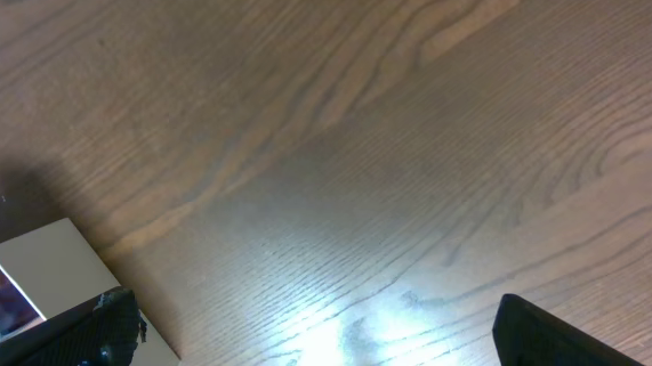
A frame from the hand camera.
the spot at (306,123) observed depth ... 34cm.
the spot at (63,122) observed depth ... 34cm.
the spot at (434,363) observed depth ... 39cm.
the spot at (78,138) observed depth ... 34cm.
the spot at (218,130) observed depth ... 34cm.
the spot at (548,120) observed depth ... 35cm.
